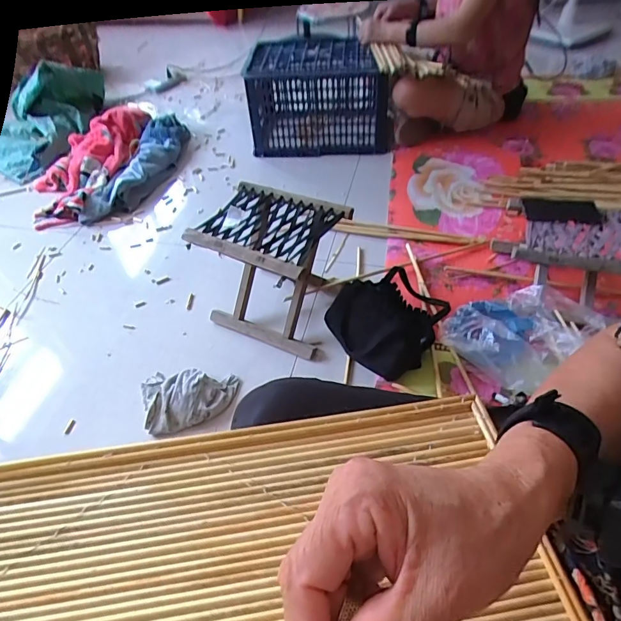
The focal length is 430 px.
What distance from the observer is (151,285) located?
3.702ft

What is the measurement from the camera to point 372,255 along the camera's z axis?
1146 millimetres

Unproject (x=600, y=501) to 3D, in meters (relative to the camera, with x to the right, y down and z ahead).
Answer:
(0.159, 0.105, 0.236)

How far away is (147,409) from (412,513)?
0.785m

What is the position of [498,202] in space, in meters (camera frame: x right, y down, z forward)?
(0.565, -0.323, 1.294)

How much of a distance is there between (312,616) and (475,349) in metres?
0.779

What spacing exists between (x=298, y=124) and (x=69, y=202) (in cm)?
74.7

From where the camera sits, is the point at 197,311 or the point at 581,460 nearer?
the point at 581,460

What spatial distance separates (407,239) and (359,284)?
38.6 cm

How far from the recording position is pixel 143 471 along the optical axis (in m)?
0.331

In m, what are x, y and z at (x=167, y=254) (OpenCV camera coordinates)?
(-0.406, -0.159, 1.224)

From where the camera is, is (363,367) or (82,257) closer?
(363,367)

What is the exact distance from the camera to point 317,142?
4.928 feet

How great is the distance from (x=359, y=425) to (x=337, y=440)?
2.1 centimetres

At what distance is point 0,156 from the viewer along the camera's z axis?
1.538 metres

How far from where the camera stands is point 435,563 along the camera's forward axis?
0.547 feet

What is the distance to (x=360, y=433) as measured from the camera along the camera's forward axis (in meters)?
0.343

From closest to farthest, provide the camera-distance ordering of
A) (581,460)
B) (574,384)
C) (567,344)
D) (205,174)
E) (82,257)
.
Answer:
1. (581,460)
2. (574,384)
3. (567,344)
4. (82,257)
5. (205,174)

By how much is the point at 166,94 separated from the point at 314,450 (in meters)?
2.020

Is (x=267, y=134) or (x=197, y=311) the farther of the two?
(x=267, y=134)

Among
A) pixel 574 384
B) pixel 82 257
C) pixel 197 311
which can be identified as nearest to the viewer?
pixel 574 384

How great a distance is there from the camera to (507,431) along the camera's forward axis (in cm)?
26.7

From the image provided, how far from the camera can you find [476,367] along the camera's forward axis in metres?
0.871
